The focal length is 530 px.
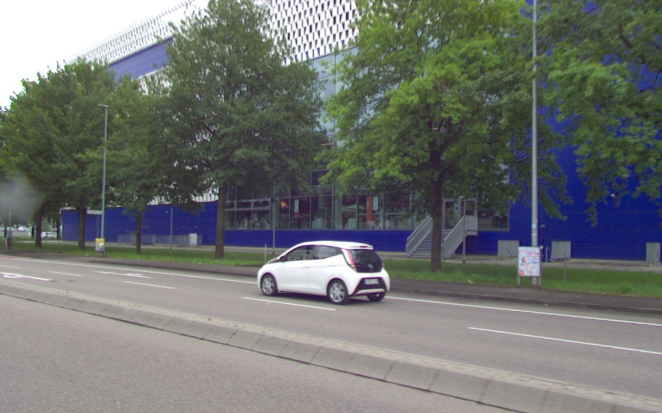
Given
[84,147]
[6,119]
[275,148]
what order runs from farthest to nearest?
[6,119] > [84,147] > [275,148]

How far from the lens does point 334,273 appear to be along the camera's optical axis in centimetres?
1208

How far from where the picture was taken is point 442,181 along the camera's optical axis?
77.2 ft

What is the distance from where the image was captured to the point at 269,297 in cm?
1350

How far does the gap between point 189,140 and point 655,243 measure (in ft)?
93.3

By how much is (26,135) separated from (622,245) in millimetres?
41992

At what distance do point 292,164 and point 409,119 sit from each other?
11.3m

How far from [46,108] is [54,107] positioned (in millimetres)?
657

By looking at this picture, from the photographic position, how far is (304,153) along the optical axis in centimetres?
3320

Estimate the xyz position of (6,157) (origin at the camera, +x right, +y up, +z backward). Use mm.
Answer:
(-27226, 4010, -44076)

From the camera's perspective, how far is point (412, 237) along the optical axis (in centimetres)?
3567

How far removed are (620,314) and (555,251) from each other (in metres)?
19.6

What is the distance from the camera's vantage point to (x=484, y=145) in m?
18.8

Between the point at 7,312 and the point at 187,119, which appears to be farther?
the point at 187,119

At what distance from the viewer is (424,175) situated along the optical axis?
82.7 ft

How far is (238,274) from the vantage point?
2197 centimetres

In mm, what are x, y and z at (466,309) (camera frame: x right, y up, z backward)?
(3066, -2261, -11968)

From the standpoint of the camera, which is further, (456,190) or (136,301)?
(456,190)

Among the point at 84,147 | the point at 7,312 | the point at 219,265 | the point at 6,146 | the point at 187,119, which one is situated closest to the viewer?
the point at 7,312

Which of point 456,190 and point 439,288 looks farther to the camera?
point 456,190

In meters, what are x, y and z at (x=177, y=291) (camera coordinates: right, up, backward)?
(-4.14, -2.23, -14.14)

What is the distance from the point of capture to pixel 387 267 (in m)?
11.4

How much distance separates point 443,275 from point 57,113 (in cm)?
3601
